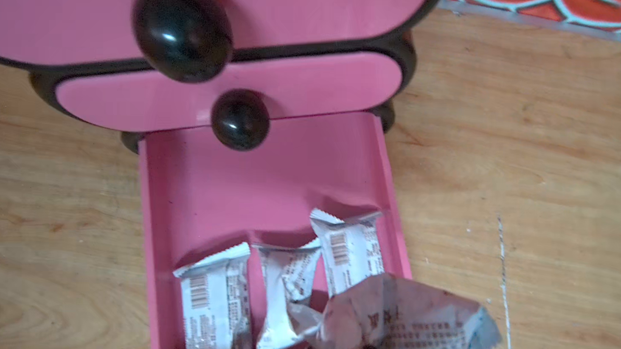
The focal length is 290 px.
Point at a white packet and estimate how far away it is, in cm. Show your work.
Location: (352, 255)
Edges: (322, 252), (377, 238)
Apparent size = sqrt((377 - 322)^2 + (252 - 238)^2) = 57 px
Physical size ≈ 4.3 cm
Depth = focal length * physical size / apparent size = 290 * 4.3 / 57 = 21.9 cm
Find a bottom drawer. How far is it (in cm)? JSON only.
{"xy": [222, 196], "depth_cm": 24.0}
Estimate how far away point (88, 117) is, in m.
0.160
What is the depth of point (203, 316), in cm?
20.2
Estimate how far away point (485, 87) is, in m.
0.274
